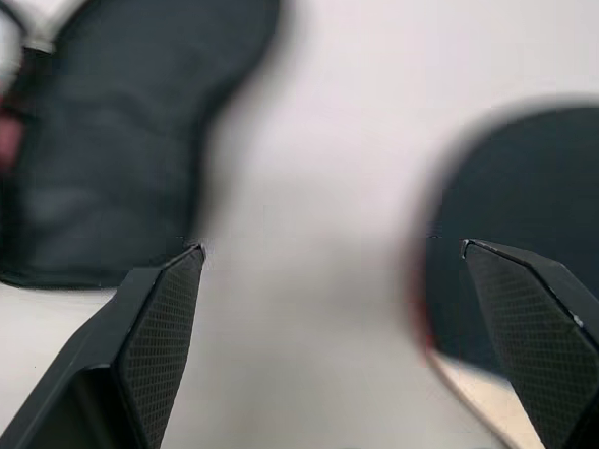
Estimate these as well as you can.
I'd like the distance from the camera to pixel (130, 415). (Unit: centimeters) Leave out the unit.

6.2

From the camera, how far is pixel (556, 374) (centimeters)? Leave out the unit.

6.9

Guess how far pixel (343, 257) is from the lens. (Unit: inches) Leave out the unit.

7.1

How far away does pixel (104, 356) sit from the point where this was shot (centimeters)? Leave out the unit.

5.9

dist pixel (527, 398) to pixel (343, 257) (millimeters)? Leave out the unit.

106

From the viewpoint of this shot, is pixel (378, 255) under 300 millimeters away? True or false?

True

